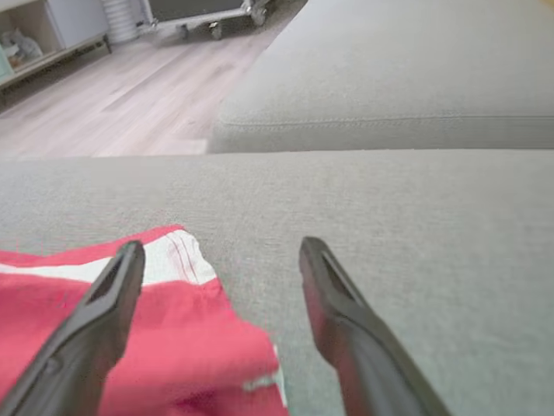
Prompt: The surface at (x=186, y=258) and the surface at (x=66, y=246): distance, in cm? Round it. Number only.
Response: 12

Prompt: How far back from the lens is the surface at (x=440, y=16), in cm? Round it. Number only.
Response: 72

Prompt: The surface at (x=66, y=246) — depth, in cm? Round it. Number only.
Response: 27

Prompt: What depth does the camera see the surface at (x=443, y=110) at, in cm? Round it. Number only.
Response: 49

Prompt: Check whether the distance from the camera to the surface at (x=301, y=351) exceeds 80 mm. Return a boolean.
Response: True

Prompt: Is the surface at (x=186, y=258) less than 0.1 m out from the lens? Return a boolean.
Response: False

